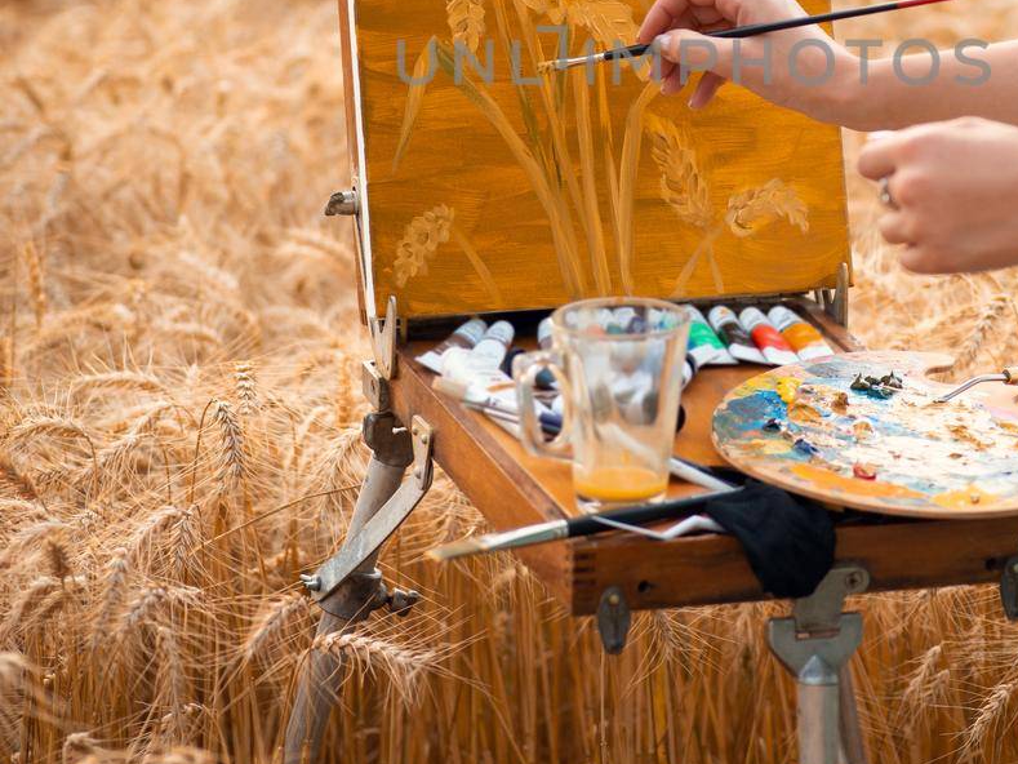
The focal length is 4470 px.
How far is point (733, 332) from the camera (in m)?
2.707
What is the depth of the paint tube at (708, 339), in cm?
264.4
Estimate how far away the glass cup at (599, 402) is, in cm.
238.4
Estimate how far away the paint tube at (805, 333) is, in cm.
269.4
